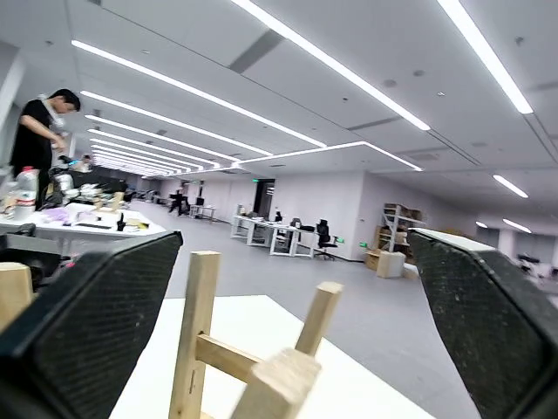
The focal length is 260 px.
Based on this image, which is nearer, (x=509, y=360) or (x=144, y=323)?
(x=509, y=360)

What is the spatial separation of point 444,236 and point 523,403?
44mm

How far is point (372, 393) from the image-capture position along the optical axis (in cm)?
49.6

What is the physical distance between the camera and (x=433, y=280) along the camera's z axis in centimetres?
8.2

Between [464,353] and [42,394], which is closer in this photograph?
[42,394]

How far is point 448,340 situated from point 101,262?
0.09 m

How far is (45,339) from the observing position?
0.154 feet

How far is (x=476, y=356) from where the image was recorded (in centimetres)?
6.4

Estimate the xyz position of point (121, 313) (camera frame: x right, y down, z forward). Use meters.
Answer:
(-0.042, 0.023, 0.066)

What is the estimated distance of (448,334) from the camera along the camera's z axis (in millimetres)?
75

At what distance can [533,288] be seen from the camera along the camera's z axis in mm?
56

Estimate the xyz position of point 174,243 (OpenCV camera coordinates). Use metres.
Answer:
(-0.041, 0.007, 0.094)

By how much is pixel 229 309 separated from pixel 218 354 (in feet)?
1.89

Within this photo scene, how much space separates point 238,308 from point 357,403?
41.3 centimetres

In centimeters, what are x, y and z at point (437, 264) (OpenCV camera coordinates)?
(4.5, 1.3, 8.0)

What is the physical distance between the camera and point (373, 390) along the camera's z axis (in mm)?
506

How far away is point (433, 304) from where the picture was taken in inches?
3.23

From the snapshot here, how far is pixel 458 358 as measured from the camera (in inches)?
2.78

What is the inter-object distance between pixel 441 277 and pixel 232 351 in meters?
0.18
